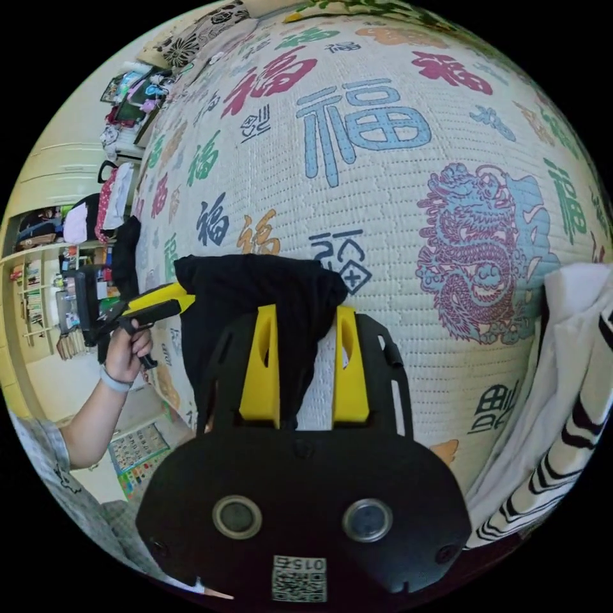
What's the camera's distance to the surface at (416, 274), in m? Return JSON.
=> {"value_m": 0.144}
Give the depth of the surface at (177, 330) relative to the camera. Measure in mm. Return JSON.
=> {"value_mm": 371}
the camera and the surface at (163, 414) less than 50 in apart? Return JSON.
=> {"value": false}
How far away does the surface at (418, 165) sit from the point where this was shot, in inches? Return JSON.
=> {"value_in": 4.7}
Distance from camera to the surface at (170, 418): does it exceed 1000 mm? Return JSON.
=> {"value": true}
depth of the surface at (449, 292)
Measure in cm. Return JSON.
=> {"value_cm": 13.2}
